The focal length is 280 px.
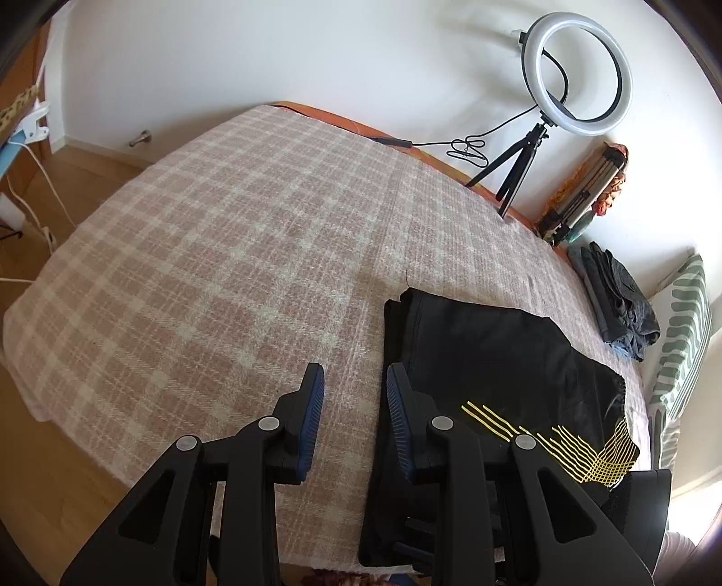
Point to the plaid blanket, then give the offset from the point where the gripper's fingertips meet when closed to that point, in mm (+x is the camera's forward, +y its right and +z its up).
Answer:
(226, 253), offset (79, -107, 72)

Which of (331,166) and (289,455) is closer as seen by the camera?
(289,455)

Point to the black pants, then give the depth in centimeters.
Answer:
[492,356], 23.5 centimeters

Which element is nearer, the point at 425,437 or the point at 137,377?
the point at 425,437

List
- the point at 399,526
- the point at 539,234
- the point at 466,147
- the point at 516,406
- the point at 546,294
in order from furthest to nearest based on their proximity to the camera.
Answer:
1. the point at 539,234
2. the point at 466,147
3. the point at 546,294
4. the point at 516,406
5. the point at 399,526

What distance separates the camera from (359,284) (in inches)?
9.38

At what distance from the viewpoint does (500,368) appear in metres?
0.23

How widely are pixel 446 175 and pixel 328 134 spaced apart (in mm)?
235

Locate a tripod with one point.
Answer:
(573, 77)

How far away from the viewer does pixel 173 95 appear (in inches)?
18.55

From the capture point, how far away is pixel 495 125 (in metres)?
0.43

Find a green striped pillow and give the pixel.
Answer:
[682,338]

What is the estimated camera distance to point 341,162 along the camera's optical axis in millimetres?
354

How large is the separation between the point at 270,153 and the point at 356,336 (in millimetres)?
269

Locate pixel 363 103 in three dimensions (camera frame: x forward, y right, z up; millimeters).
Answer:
(466, 15, 399)

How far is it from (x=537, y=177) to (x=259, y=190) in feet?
1.88

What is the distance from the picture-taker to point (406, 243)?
29.5 cm

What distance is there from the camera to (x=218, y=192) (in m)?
0.25

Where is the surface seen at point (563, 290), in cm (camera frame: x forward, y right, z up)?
(42.5, 39.8, 1.5)

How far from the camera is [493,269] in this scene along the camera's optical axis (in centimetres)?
33.6

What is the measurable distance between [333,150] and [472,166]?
31.5cm
